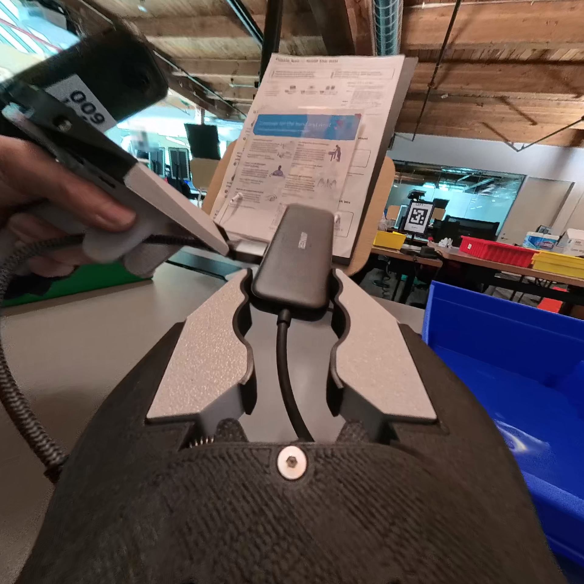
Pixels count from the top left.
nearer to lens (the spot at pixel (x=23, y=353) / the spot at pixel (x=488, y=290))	the spot at pixel (x=23, y=353)
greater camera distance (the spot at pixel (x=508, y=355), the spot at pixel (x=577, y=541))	the spot at pixel (x=508, y=355)
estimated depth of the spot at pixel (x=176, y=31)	418.7 cm
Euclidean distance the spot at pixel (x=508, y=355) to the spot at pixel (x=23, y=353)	60.3 cm
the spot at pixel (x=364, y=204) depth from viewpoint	41.2 cm
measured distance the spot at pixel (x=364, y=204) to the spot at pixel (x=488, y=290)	389.0 cm
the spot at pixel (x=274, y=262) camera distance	13.3 cm
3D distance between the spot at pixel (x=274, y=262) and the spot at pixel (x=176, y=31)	632.3 cm
